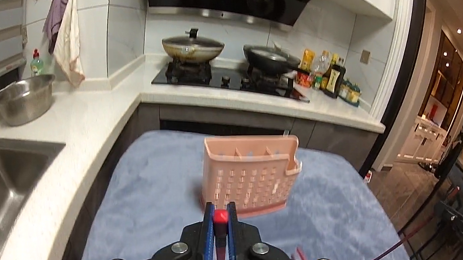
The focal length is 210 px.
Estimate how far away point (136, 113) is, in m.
0.775
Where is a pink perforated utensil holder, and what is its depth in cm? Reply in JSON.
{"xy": [250, 178], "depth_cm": 35.0}
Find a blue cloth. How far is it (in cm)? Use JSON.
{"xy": [159, 191], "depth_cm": 43.1}
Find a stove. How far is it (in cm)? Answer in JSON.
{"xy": [226, 79], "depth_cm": 91.3}
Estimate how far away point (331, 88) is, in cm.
112.7
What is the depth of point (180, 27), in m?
1.111
